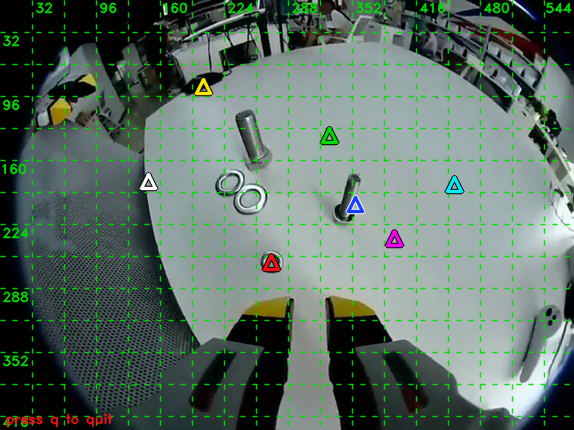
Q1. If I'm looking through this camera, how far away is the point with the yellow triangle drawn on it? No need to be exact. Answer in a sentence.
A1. It's 354 millimeters away.

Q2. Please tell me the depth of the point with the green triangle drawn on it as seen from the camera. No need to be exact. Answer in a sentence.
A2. It's 229 millimeters away.

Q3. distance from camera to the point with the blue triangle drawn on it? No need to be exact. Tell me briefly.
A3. Roughly 181 millimeters.

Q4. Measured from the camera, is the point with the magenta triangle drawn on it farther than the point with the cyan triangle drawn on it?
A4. no

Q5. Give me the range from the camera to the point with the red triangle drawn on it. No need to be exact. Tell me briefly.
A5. 160 millimeters.

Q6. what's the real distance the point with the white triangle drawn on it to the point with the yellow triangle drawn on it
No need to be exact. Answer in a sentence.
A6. My estimate is 310 millimeters.

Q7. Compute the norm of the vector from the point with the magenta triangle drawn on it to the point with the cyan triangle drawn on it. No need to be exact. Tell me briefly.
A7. ~132 millimeters

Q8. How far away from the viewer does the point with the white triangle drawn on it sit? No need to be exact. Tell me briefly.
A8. About 220 millimeters from the camera.

